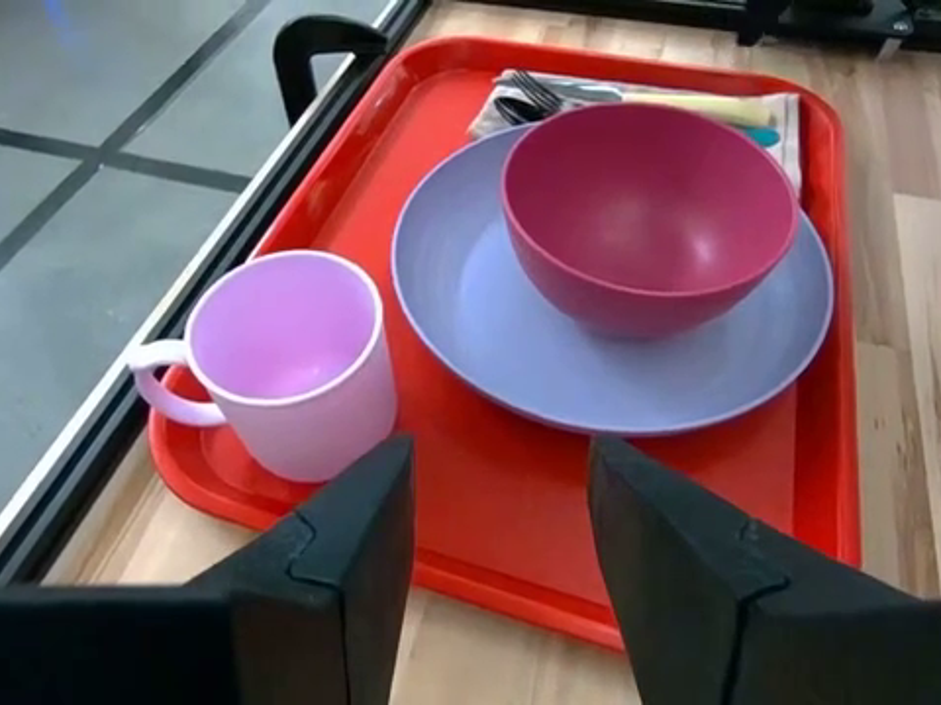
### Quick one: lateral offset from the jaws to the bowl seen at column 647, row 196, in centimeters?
10.7 cm to the right

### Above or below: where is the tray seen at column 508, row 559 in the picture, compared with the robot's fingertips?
below

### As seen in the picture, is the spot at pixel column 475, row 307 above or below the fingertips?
above

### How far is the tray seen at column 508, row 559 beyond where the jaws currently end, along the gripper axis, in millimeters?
~154 mm

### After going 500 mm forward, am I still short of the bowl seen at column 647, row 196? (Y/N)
N

